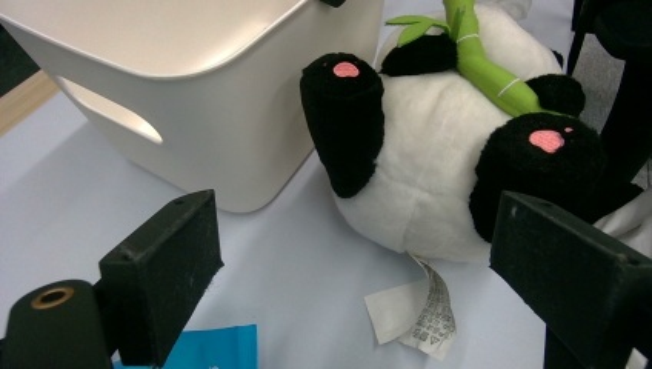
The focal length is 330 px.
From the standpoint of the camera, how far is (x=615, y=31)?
353 mm

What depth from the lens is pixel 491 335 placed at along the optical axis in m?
0.217

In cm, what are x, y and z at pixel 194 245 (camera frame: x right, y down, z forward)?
(-3.3, 1.5, 8.4)

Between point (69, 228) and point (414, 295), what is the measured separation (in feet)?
0.920

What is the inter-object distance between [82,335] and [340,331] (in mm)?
192

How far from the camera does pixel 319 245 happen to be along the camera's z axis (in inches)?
10.15

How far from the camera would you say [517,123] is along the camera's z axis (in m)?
0.155

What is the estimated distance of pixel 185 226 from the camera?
0.260 feet

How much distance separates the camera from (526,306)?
22.7cm

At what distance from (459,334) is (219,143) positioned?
19.4cm

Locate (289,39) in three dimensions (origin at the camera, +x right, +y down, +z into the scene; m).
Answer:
(-0.020, -0.080, 0.183)

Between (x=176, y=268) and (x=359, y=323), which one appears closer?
(x=176, y=268)

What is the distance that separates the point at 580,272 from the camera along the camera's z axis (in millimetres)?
67

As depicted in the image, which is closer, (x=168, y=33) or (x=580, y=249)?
(x=580, y=249)

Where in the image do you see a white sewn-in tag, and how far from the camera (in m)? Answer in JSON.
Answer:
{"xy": [415, 308], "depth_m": 0.229}

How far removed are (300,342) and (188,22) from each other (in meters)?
0.299

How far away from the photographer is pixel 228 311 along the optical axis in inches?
9.16

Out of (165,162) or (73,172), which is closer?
(165,162)
